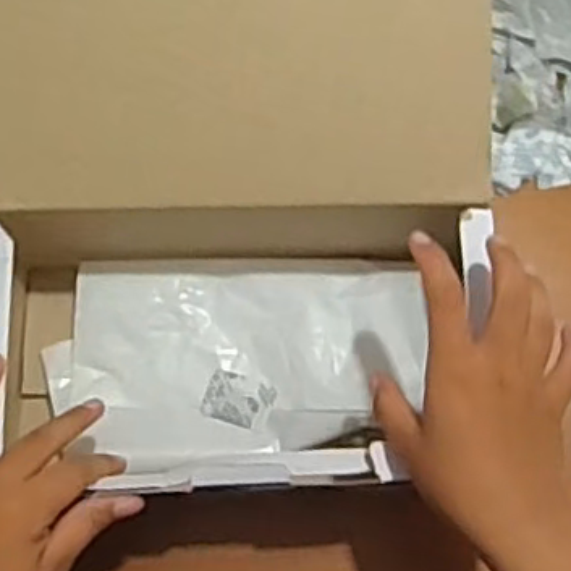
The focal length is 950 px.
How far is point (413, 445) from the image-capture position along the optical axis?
0.455m

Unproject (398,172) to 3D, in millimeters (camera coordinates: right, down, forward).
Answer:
(62, -61, 516)

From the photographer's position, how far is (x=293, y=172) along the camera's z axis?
20.68 inches

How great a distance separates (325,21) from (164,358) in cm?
22.0

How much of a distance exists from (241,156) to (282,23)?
7.4cm

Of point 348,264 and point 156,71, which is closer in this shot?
point 156,71

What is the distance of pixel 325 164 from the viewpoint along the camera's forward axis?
0.522 metres

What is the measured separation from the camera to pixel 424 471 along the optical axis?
17.60 inches

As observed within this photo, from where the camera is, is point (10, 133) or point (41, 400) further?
point (41, 400)

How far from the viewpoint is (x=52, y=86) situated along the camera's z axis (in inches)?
20.66

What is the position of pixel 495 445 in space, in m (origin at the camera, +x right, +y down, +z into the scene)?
(0.097, 0.074, 0.436)

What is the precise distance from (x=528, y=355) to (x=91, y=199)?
0.823 feet

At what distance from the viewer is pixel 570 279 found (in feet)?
2.016

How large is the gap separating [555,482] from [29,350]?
1.071 ft

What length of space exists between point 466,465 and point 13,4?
332mm

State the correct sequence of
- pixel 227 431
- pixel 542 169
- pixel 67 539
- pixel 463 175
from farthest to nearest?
pixel 542 169
pixel 227 431
pixel 463 175
pixel 67 539

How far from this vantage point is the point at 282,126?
52.4 centimetres

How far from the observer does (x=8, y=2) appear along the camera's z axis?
513 mm

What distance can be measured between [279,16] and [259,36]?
15mm

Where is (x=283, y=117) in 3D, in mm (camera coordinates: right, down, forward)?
(-1, -92, 524)

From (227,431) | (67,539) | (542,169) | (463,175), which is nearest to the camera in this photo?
(67,539)

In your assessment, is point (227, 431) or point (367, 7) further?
point (227, 431)

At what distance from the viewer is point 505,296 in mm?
459
